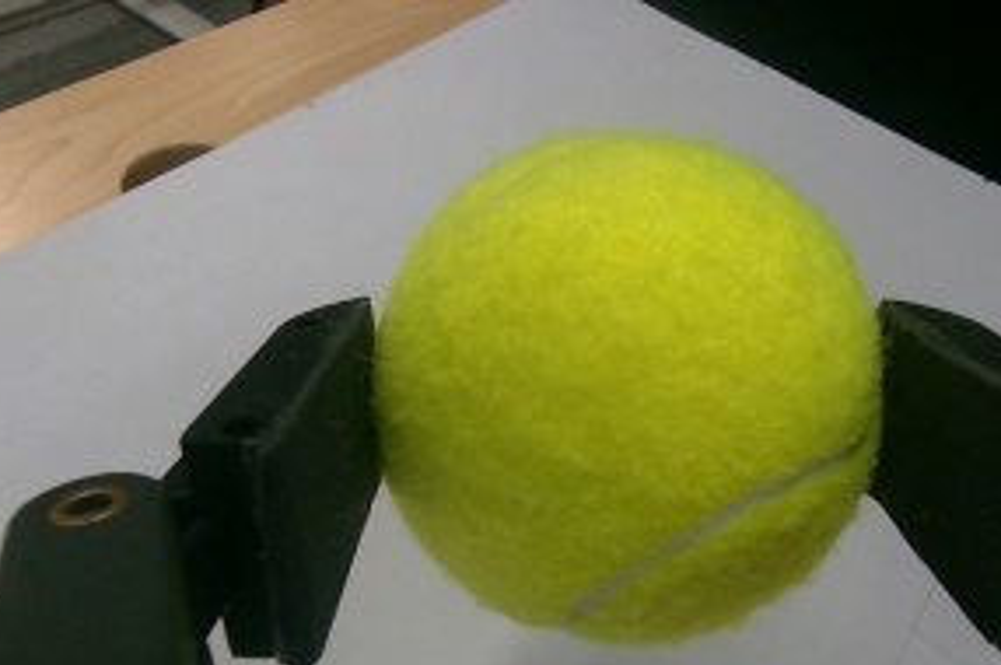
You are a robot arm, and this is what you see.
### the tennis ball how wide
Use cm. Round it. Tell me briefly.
About 7 centimeters, judging by the image.

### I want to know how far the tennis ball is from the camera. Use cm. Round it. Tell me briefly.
Roughly 9 centimeters.

